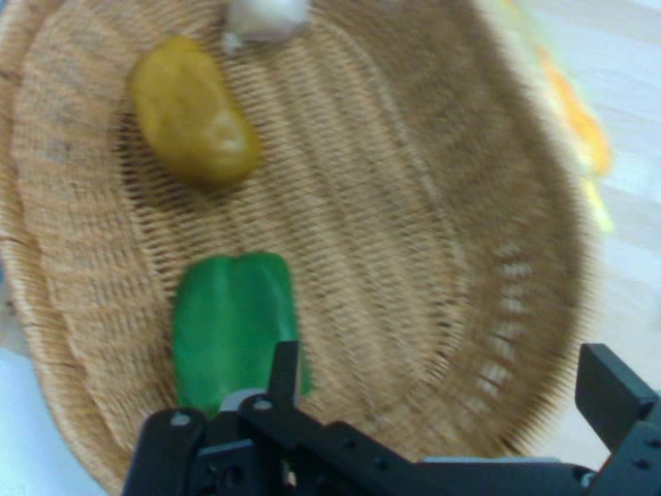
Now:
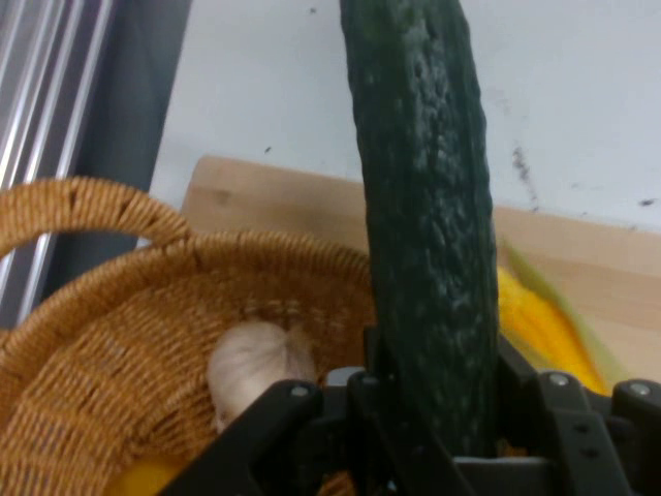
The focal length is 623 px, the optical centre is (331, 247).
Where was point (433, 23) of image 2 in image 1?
out of view
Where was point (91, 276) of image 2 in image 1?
out of view
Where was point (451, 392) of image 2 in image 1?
out of view
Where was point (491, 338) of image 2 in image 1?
out of view
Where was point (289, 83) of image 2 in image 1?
out of view
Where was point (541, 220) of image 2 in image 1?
out of view
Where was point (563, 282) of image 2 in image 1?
out of view
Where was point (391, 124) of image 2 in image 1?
out of view
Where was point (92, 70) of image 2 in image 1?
out of view
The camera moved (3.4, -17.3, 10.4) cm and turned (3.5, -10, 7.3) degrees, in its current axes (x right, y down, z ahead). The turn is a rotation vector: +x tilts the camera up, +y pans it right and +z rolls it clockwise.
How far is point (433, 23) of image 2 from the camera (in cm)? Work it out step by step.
Same point in image 1: out of view, so can't triangulate
Estimated depth ≈ 13.8 cm
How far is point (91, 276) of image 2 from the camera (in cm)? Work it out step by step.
Same point in image 1: out of view, so can't triangulate
Estimated depth ≈ 25.6 cm
